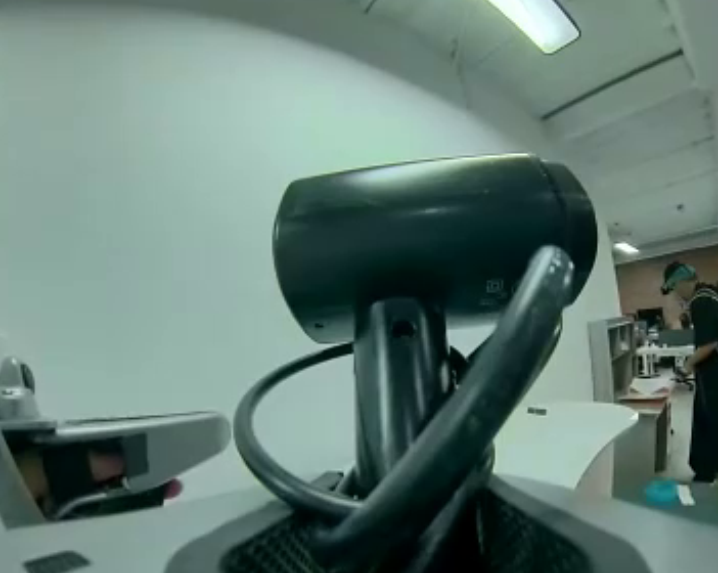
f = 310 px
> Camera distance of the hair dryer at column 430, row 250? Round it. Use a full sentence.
The camera is separated from the hair dryer at column 430, row 250 by 0.1m.
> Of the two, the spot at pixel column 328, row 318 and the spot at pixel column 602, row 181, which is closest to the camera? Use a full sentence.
In the depth comparison of the spot at pixel column 328, row 318 and the spot at pixel column 602, row 181, the closer one is the spot at pixel column 328, row 318.
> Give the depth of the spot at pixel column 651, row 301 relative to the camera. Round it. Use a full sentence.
The depth of the spot at pixel column 651, row 301 is 3.8m.
